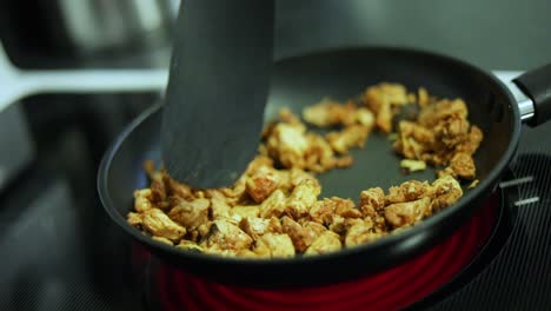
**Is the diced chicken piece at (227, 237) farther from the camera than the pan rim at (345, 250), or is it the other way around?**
The diced chicken piece

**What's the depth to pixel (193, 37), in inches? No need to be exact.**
~25 inches

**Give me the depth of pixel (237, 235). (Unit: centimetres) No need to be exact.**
~58 centimetres

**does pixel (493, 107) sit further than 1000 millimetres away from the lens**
No

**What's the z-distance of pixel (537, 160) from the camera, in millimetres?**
~650 millimetres

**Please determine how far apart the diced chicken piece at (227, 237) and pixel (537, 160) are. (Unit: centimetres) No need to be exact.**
~23 centimetres

